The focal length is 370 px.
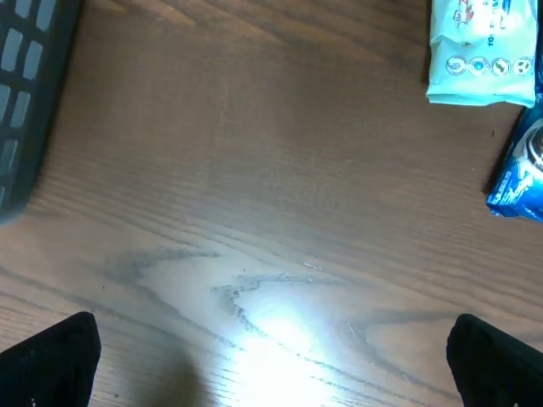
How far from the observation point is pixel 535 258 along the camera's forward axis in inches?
11.88

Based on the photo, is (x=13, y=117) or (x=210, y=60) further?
(x=210, y=60)

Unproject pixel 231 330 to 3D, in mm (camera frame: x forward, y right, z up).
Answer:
(313, -35, -109)

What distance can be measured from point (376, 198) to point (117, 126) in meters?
0.225

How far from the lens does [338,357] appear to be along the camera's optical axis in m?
0.311

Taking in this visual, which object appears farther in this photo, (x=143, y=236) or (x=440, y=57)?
(x=143, y=236)

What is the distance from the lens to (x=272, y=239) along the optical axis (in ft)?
1.013

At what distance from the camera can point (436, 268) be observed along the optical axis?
0.305 meters

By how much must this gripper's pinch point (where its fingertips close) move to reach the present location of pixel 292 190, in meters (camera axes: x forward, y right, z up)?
(0.211, 0.019, 0.045)

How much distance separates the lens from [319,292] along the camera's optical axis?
30.9cm

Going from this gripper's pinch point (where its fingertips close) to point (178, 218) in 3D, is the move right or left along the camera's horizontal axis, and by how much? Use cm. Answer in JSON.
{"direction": "left", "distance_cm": 7.8}

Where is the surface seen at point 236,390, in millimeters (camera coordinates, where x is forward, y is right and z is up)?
(316, -30, -162)

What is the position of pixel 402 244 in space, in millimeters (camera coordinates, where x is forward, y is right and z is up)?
(305, 108, -34)

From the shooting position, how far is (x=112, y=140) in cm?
30.9

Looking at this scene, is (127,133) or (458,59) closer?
(458,59)

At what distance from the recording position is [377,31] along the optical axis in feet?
0.977

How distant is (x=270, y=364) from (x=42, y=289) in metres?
0.209

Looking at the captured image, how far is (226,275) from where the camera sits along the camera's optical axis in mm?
311

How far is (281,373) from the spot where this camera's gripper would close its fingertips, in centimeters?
24.6

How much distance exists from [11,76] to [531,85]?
35.9cm

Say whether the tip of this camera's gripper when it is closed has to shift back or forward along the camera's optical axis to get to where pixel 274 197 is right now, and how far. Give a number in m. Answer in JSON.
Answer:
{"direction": "forward", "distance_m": 0.212}

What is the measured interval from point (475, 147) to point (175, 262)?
0.875ft

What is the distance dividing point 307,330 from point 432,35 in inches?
9.94

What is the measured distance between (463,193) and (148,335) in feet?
0.956

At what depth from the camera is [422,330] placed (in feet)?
1.009
